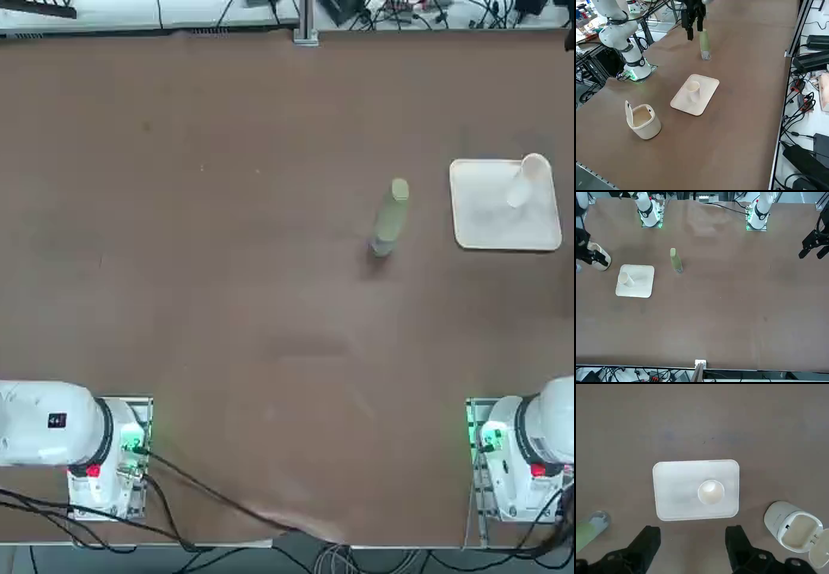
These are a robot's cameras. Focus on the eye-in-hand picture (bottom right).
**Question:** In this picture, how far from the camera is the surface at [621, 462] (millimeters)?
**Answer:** 529 millimeters

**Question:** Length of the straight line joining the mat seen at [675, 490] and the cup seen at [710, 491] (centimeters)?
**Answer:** 12.9 centimeters

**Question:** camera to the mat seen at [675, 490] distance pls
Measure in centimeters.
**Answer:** 55.2 centimeters

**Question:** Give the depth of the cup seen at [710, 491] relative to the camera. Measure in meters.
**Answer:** 0.560 meters

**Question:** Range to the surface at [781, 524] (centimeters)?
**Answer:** 47.6 centimeters

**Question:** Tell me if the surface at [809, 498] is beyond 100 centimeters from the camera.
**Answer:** No

